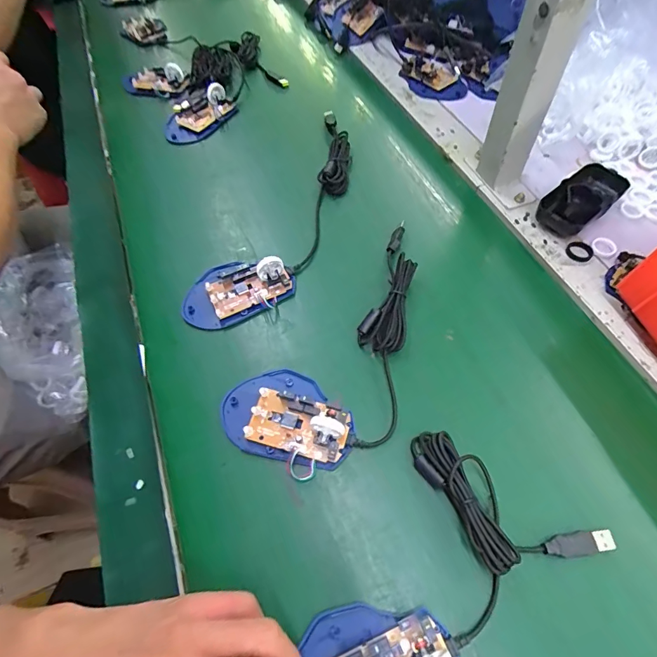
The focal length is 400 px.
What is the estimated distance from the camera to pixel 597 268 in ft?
1.303

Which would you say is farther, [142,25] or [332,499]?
[142,25]

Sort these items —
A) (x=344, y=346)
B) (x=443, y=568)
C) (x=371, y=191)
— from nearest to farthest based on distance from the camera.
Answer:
(x=443, y=568)
(x=344, y=346)
(x=371, y=191)

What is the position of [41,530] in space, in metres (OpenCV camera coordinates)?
(-0.639, 0.449, 0.900)

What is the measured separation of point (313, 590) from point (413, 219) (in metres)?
0.363

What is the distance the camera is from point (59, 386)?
498 mm

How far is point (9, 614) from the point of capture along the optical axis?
24.9 cm

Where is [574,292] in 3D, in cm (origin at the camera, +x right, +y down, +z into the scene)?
(23.9, -3.5, 38.6)

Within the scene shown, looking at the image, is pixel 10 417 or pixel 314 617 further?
pixel 10 417

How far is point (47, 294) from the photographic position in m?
0.581

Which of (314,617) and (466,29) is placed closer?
(314,617)

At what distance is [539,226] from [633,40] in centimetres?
23.3

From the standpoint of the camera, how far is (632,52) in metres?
0.444

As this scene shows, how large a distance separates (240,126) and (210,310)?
0.291 m

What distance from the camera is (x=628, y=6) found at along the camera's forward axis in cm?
42.4

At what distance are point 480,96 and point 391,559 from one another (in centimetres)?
59.3

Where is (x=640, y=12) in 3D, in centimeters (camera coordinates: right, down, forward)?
(33.5, -34.0, 42.6)

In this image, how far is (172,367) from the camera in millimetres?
374

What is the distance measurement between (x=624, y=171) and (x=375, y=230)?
0.304m

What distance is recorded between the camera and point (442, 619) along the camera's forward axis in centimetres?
26.0

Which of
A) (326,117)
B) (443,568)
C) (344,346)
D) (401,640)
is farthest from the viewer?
(326,117)

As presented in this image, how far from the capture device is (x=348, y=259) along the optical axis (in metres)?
0.424

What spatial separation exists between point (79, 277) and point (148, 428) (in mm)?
198
